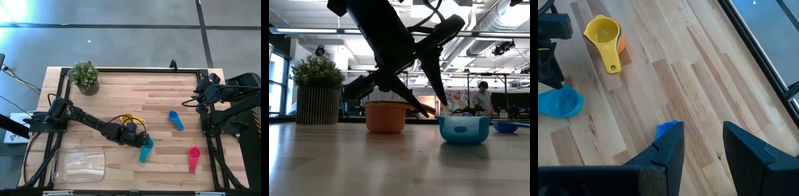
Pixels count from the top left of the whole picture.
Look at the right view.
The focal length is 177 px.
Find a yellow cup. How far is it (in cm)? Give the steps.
Location: (605, 29)
Edges: (597, 50), (623, 34)
Span in pixels = √((623 − 597)² + (50 − 34)²) = 31 px
Actual span ≈ 6.8 cm
Distance = focal length × actual span ÷ span in pixels = 177 × 6.8 ÷ 31 = 38.8 cm
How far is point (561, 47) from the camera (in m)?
0.44
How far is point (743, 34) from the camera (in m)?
0.52
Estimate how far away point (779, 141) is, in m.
0.45
